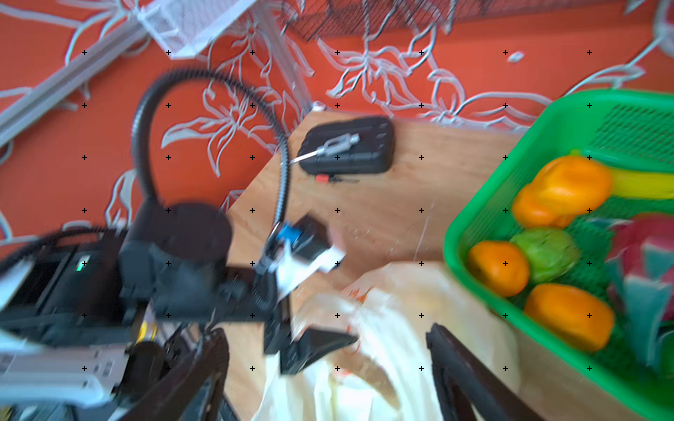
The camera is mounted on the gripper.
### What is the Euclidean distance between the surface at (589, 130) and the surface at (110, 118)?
I get 93.2 centimeters.

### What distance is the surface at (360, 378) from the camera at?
The surface at (360, 378) sits about 33.5 centimeters away.

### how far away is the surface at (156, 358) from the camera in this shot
41.0 centimeters.

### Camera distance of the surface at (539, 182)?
The surface at (539, 182) sits about 34.1 centimeters away.

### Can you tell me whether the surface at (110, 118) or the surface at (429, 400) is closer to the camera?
The surface at (429, 400) sits closer.

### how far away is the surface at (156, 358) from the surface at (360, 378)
35.2 centimeters or so.

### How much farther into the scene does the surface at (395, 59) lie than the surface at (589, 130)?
Looks like 17.4 centimeters.

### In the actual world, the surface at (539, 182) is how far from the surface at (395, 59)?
Estimated: 40.2 centimeters.

